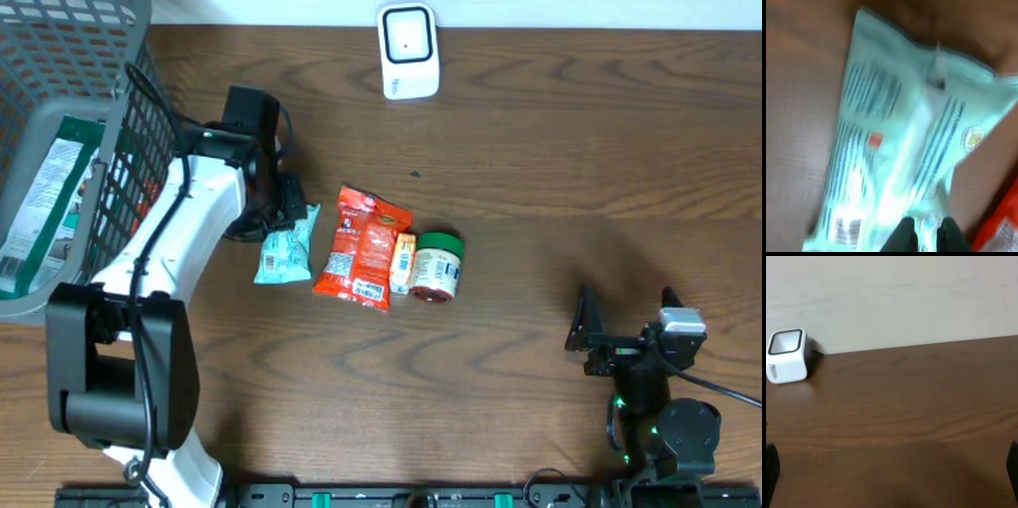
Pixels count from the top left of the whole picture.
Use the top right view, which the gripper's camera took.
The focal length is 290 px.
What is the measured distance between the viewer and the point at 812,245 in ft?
0.57

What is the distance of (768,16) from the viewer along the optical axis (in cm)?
14.3

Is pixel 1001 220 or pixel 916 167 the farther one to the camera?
pixel 1001 220

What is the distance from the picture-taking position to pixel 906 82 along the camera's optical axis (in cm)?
13.2

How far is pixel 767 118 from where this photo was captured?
6.18 inches

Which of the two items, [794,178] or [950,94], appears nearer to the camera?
[950,94]

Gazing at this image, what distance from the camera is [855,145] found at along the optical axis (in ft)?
0.47

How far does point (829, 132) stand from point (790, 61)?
0.132 ft

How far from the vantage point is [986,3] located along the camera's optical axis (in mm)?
143

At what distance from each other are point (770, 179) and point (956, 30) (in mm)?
127

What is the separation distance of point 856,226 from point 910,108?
0.07m

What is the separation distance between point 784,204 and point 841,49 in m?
0.09

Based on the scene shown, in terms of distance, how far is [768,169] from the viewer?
0.17 metres

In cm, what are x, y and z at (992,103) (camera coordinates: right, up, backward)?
(4.6, 1.1, -13.0)

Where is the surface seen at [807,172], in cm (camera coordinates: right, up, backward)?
(-4.6, -2.6, -16.6)

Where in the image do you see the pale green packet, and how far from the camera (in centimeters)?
[896,138], 13.3 centimeters

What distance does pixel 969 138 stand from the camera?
0.13 metres
